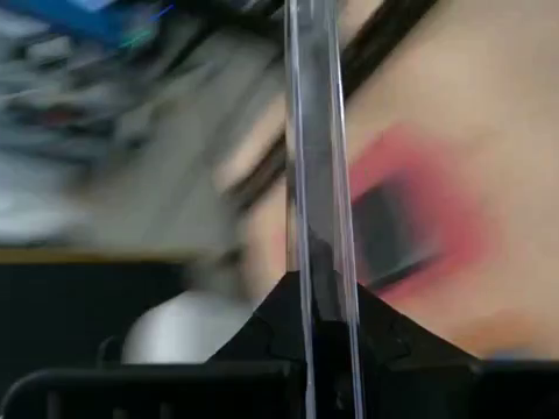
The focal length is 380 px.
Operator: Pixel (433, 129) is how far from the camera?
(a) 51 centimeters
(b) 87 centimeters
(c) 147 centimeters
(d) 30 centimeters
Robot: (a) 51 centimeters
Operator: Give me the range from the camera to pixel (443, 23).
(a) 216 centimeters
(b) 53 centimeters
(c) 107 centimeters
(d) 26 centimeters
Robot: (b) 53 centimeters
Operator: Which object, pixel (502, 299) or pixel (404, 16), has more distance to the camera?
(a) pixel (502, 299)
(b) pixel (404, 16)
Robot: (b) pixel (404, 16)
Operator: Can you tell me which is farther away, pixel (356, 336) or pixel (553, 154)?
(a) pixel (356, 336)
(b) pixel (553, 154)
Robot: (b) pixel (553, 154)
